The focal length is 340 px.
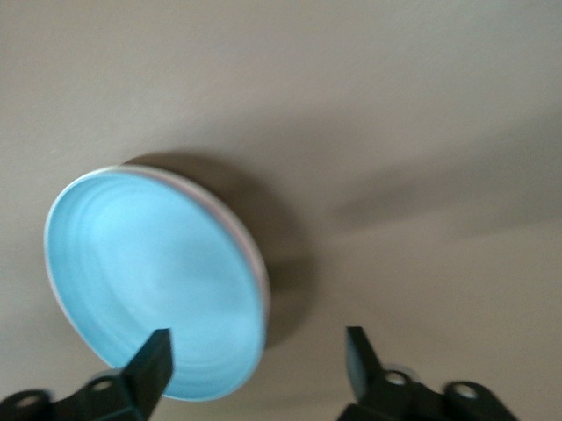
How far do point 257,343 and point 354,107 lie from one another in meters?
0.190

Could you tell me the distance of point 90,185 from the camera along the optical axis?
247 millimetres

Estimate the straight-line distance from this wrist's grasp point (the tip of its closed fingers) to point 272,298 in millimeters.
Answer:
127

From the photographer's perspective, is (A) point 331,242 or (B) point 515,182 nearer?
(B) point 515,182

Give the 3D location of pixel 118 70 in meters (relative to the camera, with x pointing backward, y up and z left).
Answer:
(-0.245, 0.103, 0.120)

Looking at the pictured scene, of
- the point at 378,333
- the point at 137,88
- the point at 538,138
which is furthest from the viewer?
the point at 378,333

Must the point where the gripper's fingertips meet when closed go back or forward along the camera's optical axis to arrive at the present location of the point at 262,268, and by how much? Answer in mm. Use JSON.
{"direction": "forward", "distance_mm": 98}

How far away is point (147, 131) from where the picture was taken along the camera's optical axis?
258 mm

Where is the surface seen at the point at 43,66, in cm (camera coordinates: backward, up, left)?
(-25.7, 11.1, 18.3)

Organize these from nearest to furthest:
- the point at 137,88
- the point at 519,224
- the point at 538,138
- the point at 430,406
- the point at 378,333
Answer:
the point at 430,406 → the point at 538,138 → the point at 519,224 → the point at 137,88 → the point at 378,333

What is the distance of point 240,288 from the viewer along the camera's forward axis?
26.7 cm

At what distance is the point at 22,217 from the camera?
0.322m

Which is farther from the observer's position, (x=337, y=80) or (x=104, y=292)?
(x=104, y=292)

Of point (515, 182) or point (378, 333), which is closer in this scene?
point (515, 182)

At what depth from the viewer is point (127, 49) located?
9.34 inches

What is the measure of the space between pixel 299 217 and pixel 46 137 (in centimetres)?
22.0

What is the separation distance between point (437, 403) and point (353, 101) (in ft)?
0.569

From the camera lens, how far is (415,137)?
0.712ft

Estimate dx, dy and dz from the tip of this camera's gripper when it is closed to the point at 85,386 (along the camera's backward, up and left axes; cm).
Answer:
(5.7, 0.4, 5.2)

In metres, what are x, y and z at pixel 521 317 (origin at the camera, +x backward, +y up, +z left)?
(-0.246, -0.077, -0.174)

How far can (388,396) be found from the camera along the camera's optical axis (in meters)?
0.098

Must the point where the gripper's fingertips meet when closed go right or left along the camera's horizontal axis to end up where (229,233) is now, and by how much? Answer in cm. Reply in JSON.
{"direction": "left", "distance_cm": 2.6}

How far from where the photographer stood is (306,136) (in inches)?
9.15

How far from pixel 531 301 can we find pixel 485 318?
0.109 feet

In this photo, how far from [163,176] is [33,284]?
0.230 meters

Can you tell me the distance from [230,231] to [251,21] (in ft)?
0.448

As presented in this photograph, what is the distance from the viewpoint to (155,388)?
131 mm
